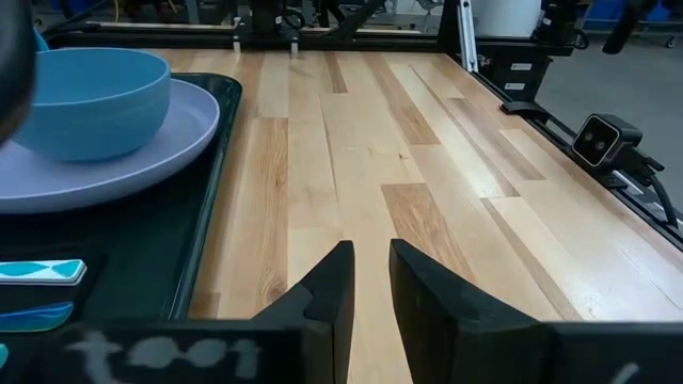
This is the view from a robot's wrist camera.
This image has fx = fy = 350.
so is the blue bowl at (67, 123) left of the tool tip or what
yes
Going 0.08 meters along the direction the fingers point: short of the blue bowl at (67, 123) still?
yes
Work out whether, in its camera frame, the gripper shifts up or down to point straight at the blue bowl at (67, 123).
up
